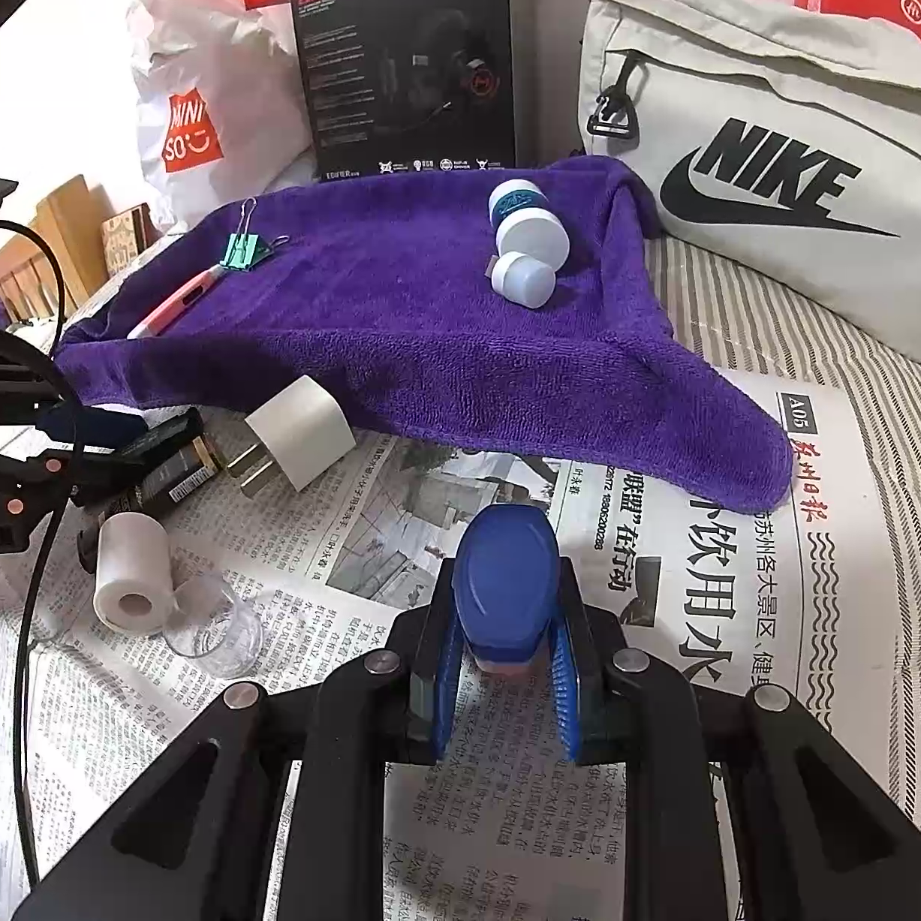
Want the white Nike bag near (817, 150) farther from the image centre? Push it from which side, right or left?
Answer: left
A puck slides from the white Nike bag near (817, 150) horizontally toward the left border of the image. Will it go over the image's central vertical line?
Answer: yes
